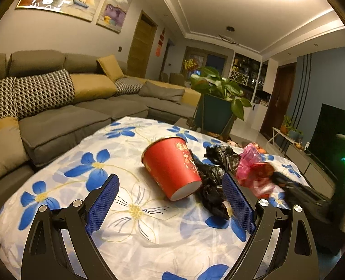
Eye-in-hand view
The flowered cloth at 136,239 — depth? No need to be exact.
Approx. 5 inches.
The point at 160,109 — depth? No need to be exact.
Approx. 61 inches.
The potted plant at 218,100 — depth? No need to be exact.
Approx. 20 inches.
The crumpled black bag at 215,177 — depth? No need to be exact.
Approx. 8 inches.
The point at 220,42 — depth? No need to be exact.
Approx. 149 inches.
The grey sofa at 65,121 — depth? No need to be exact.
Approx. 24 inches.
